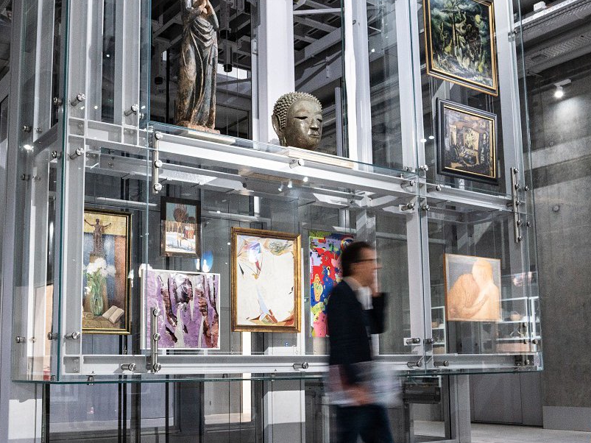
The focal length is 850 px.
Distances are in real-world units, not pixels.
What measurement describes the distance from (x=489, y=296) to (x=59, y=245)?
3569mm

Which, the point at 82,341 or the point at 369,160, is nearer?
the point at 82,341

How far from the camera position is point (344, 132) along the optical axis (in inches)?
277

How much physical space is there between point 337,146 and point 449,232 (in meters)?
1.13

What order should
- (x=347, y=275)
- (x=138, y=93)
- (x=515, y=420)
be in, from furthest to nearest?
(x=515, y=420)
(x=138, y=93)
(x=347, y=275)

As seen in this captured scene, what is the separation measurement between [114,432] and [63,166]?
9.70 ft

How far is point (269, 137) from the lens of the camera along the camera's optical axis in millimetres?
6907

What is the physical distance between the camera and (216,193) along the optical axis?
5.39m

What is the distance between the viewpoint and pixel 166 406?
7149 millimetres

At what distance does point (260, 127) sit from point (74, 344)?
3.07 m

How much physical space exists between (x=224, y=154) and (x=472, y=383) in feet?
28.7

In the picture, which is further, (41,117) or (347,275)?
(41,117)

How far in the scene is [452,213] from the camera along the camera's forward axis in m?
6.73

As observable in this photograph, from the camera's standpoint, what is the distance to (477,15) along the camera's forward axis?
7260 millimetres

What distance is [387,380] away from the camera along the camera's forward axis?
4191mm

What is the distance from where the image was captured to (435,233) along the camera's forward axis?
6.57m

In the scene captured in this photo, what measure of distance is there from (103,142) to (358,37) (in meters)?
2.76

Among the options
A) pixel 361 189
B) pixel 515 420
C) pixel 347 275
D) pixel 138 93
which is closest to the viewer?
pixel 347 275

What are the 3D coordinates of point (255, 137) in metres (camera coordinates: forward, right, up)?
(7.06, -0.34, 0.71)

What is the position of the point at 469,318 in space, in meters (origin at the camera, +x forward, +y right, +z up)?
(6.55, 1.31, -0.72)

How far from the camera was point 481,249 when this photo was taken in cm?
681

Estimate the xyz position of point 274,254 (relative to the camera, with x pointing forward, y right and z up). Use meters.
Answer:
(5.70, -0.14, -0.22)
